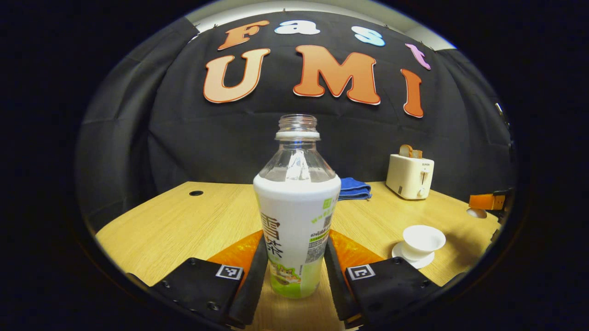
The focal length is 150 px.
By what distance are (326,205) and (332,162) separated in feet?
1.643

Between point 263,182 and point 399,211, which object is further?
point 399,211

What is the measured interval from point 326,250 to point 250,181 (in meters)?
0.513

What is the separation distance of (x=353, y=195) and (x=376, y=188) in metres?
0.169

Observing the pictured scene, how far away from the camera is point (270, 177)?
0.083 metres

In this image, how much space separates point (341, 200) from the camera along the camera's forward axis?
17.36 inches

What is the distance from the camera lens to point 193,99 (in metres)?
0.482

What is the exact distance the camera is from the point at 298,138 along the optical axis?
87mm

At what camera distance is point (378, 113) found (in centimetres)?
49.7

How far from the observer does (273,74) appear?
472 millimetres

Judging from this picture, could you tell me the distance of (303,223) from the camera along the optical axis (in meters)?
0.080

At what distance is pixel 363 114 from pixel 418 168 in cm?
31.6

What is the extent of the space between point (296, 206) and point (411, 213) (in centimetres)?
42.6

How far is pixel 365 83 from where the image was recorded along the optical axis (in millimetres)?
468

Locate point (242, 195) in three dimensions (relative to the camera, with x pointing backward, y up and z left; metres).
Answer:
(-0.479, -0.107, 0.177)

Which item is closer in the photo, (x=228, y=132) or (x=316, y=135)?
(x=316, y=135)

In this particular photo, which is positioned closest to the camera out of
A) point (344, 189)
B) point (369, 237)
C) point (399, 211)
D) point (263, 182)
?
point (263, 182)

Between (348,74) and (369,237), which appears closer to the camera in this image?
(369,237)

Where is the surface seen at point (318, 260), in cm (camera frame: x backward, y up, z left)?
(-10.1, -9.0, -2.1)

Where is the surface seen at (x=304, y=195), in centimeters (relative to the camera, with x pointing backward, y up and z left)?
(-7.4, -1.6, -0.6)

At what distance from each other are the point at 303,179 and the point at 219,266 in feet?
0.269

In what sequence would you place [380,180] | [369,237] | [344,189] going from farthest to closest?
[380,180] > [344,189] > [369,237]

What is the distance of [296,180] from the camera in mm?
78
